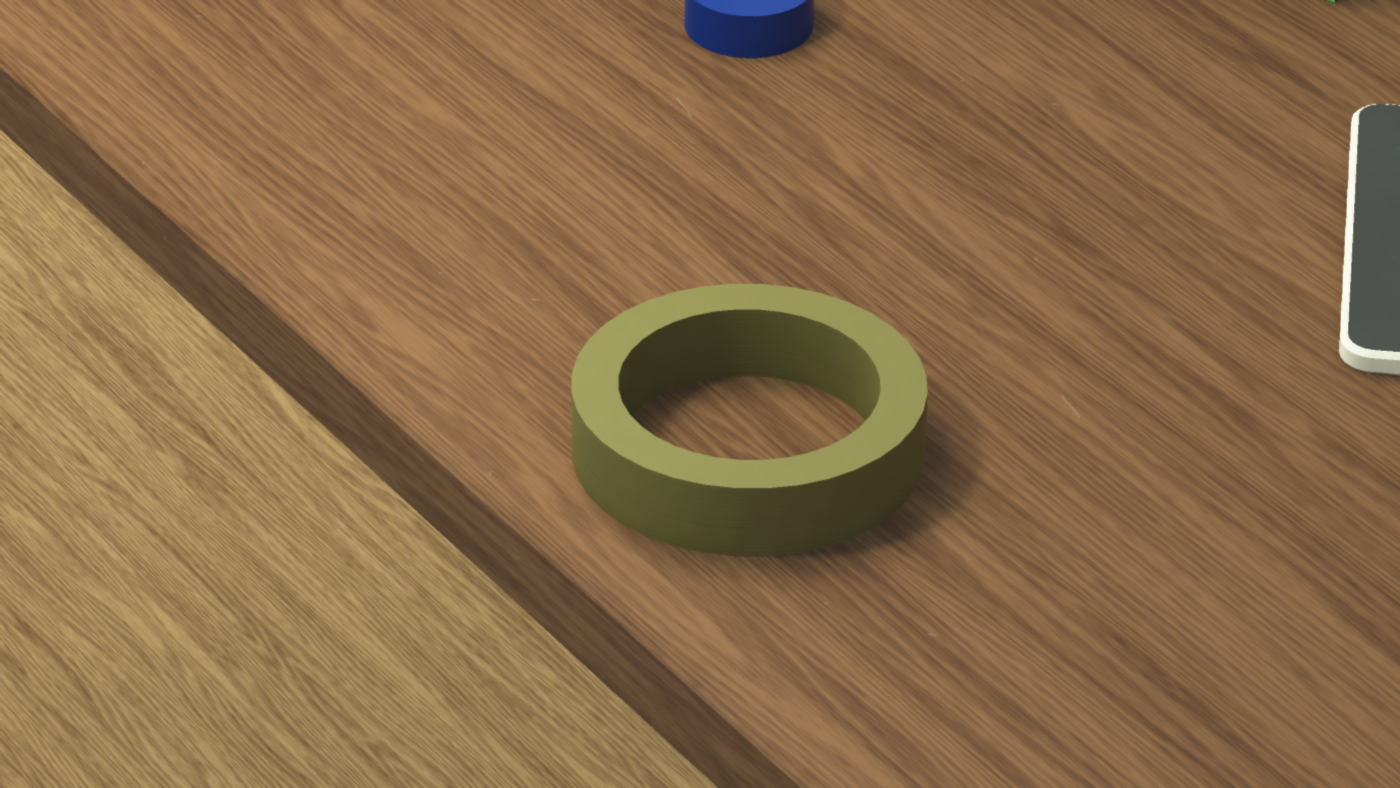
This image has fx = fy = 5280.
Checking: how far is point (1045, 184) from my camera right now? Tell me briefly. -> The depth is 1.66 metres.
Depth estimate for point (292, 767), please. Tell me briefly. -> Around 2.89 metres.
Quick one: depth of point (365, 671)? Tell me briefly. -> 2.96 metres or so.
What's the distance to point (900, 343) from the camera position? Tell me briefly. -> 1.54 metres.
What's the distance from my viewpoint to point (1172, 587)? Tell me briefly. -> Estimated at 1.49 metres.
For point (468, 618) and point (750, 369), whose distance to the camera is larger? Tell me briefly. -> The more distant is point (468, 618).
